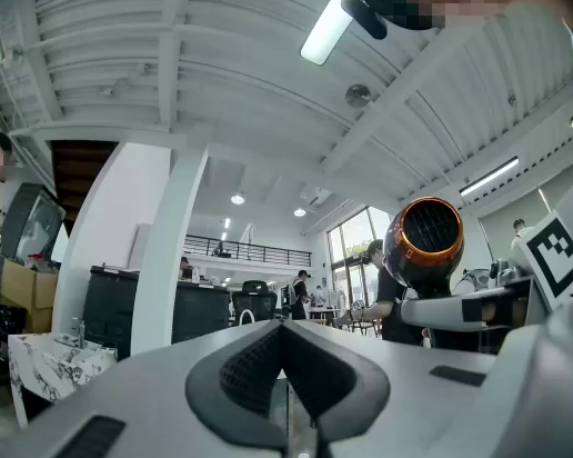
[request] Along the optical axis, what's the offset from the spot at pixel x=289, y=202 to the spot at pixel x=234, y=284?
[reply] Approximately -4.1 feet.
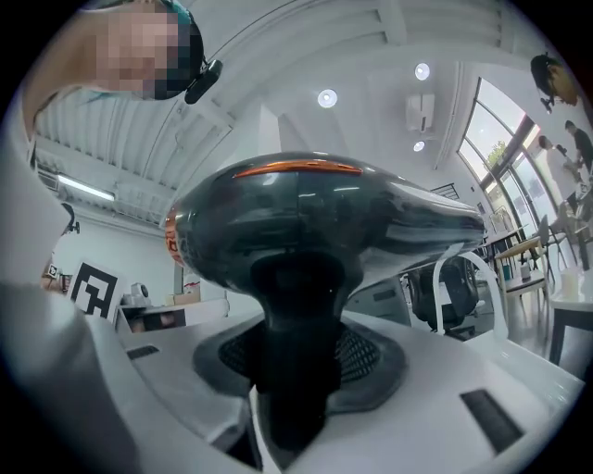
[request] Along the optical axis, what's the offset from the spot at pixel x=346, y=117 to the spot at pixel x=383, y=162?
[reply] Approximately 5.7 feet.
